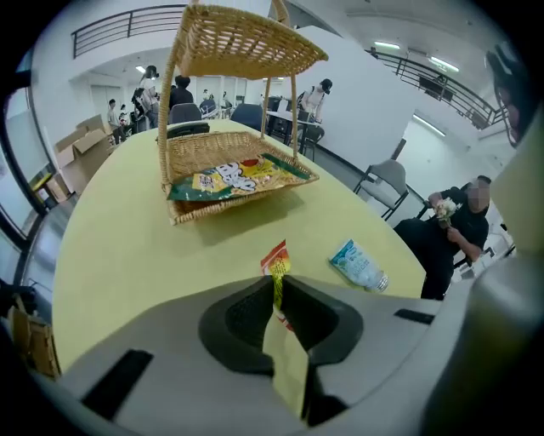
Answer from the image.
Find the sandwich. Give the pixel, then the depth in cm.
I can't find the sandwich in this picture.
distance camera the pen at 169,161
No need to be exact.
I can't answer that: there isn't a pen in the photo.
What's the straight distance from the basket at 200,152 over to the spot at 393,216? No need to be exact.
approx 292 cm
